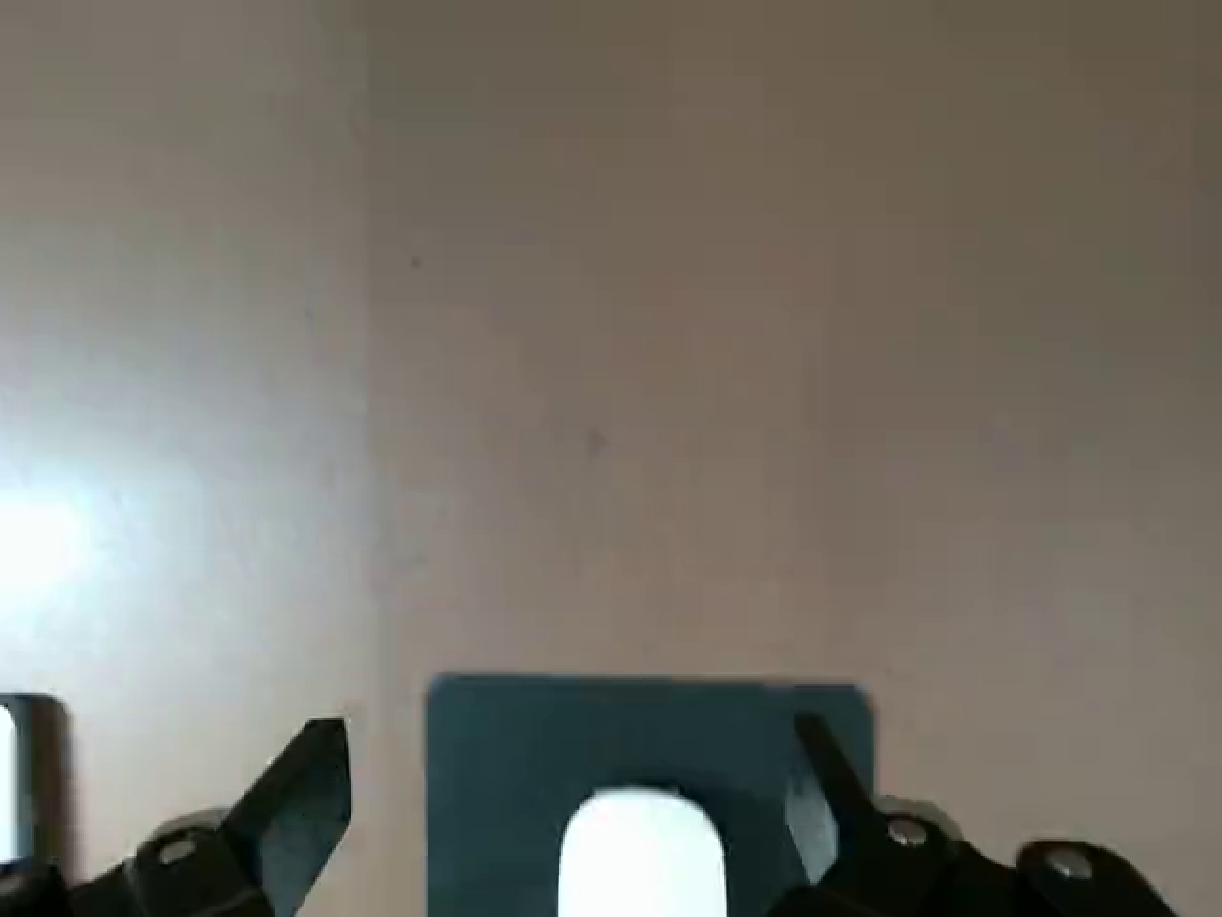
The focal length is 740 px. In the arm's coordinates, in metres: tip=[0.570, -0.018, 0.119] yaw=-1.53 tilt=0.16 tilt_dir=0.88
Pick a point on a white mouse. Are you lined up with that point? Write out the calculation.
White mouse: at (642, 849)
Spot straight below the gripper: (628, 607)
Offset right in the picture: about 0.006 m
Offset up in the picture: about -0.078 m
Picture right, in the arm's axes = (cos(yaw), sin(yaw)) = (cos(-1.53), sin(-1.53)) = (0.041, -0.999)
Picture up, in the arm's axes = (-sin(yaw), cos(yaw)) = (0.999, 0.041)
Move = offset right * picture right + offset up * picture up = 0.006 * (0.041, -0.999) + (-0.078) * (0.999, 0.041) = (-0.078, -0.009) m
Goal = tip + move = (0.570, -0.018) + (-0.078, -0.009) = (0.492, -0.027) m
Length of the move = sqrt((-0.078)^2 + (-0.009)^2) = 0.079 m
Lined up (within 0.02 m)? 0.079 >= 0.02, so no
